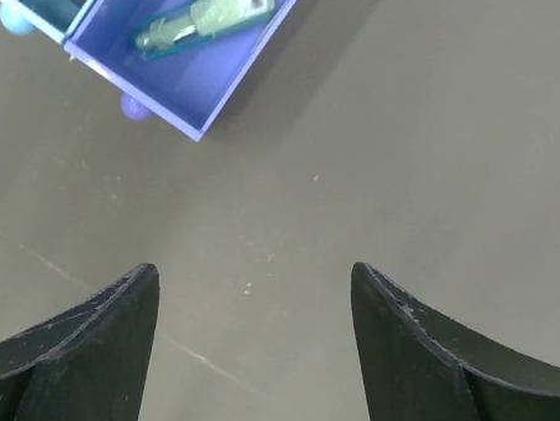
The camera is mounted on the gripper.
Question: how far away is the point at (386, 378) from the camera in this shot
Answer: 10.9 centimetres, roughly.

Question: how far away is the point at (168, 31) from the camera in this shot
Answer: 27.9 centimetres, roughly.

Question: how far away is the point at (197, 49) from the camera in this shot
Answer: 29.5 centimetres, roughly.

